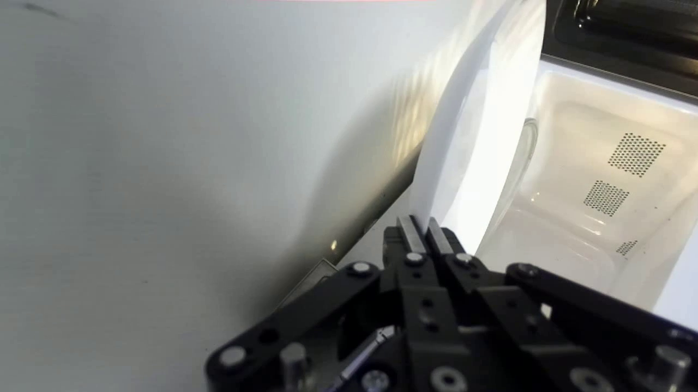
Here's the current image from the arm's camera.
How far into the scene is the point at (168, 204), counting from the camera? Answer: Roughly 18.4 centimetres
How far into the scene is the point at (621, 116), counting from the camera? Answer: Roughly 41.2 centimetres
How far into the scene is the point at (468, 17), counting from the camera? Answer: Roughly 32.0 centimetres
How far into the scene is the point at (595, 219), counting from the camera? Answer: Roughly 53.8 centimetres
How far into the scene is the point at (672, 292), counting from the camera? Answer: Roughly 39.5 centimetres
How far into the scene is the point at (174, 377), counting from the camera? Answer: Roughly 25.4 centimetres
